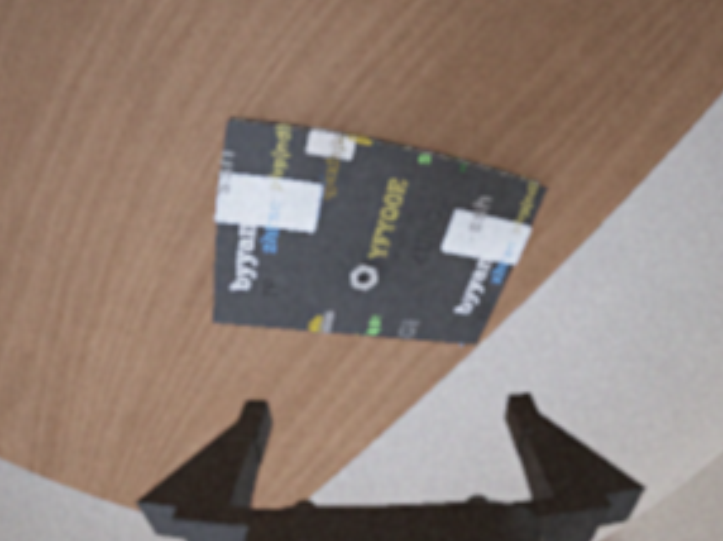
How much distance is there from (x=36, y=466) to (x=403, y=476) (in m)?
1.741

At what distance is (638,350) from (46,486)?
9.779 ft

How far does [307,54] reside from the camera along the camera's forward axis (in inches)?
8.84

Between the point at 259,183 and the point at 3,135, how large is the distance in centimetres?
18.8

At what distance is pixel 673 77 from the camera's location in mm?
244

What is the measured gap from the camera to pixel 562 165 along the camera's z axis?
0.914 feet

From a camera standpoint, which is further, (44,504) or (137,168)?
(44,504)

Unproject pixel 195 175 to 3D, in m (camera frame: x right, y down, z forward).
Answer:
(-0.104, -0.062, 0.251)

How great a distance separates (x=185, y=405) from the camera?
1.144 feet

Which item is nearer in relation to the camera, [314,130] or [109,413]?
[314,130]

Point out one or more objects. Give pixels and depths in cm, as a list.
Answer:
- book (370,216): 26.8 cm
- nut (362,281): 28.7 cm

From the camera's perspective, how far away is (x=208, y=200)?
0.261m

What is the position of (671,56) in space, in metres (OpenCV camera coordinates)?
(0.225, -0.174, 0.235)

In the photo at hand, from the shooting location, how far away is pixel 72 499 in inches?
64.44

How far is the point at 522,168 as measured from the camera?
27.7 centimetres

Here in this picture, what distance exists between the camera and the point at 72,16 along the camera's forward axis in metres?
0.183

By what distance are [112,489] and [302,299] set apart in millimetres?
368

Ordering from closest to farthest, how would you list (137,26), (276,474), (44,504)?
1. (137,26)
2. (276,474)
3. (44,504)
